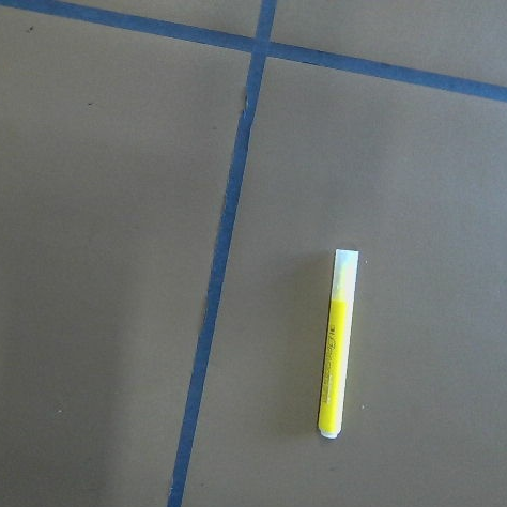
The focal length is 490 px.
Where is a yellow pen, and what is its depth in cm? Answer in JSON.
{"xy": [344, 257], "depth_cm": 34.7}
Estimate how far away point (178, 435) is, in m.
0.356
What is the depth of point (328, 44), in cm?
34.4
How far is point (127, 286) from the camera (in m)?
0.350
